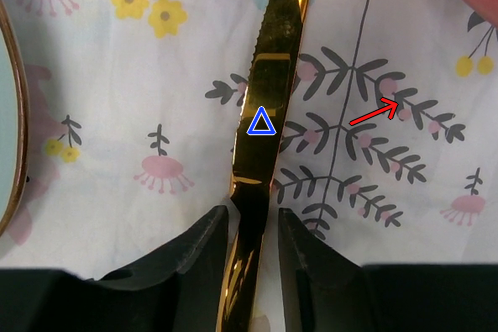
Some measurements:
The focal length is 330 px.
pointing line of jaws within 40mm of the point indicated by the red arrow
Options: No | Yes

No

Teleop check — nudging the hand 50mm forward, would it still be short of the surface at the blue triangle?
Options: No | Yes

No

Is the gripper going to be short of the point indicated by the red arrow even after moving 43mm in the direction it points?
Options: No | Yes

No

